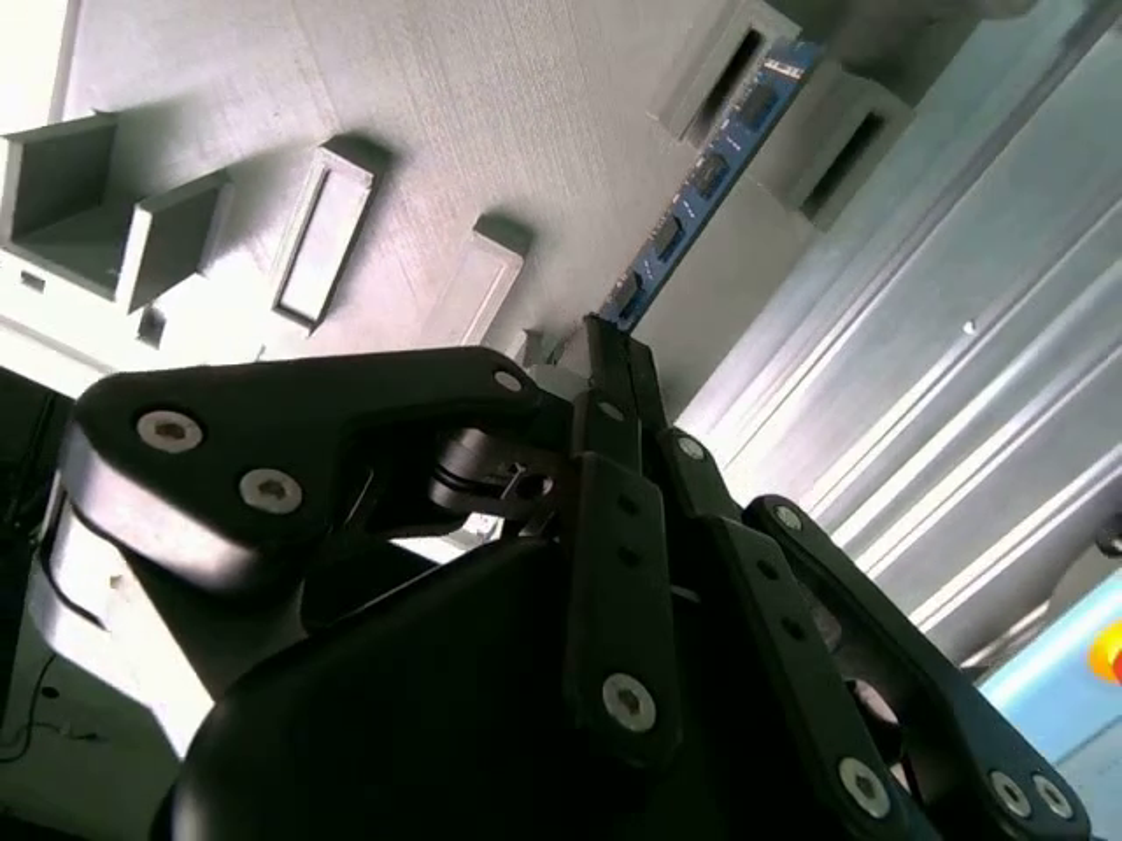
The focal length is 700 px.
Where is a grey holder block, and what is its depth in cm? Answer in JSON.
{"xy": [344, 174], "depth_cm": 19.2}
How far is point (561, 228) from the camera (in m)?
0.21
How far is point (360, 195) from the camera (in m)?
0.20
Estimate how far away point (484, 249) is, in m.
0.20
